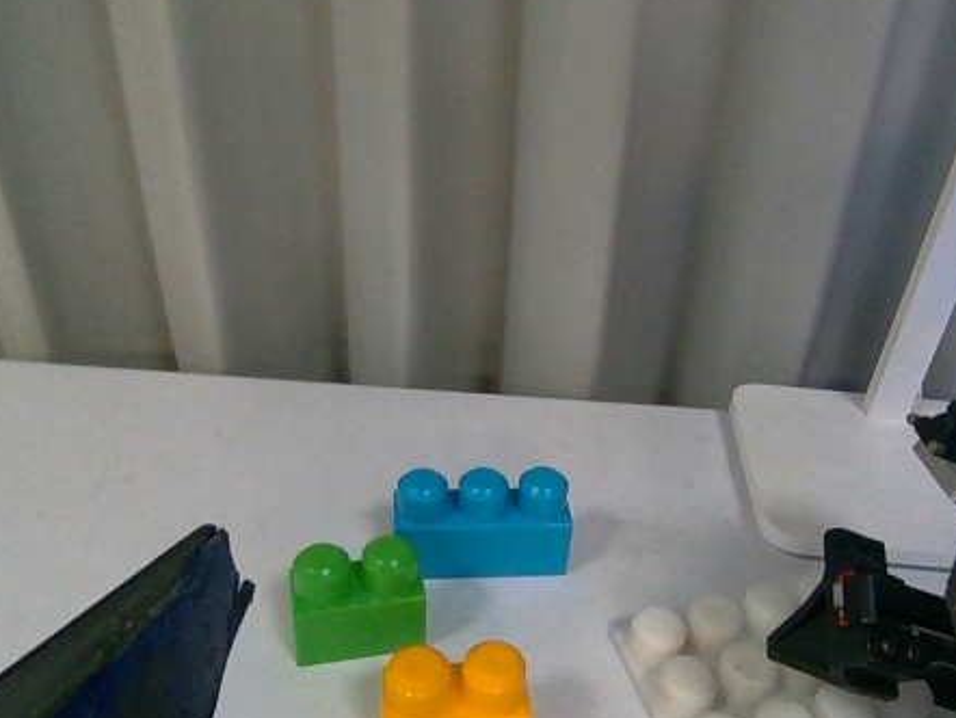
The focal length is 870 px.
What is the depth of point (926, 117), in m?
0.610
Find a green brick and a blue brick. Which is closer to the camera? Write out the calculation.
Green brick: at (357, 610), depth: about 41.4 cm
Blue brick: at (483, 526), depth: about 46.8 cm
Compare the depths: 41.4 < 46.8
Closer to the camera: green brick
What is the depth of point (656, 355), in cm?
72.3
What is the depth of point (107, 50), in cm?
58.8
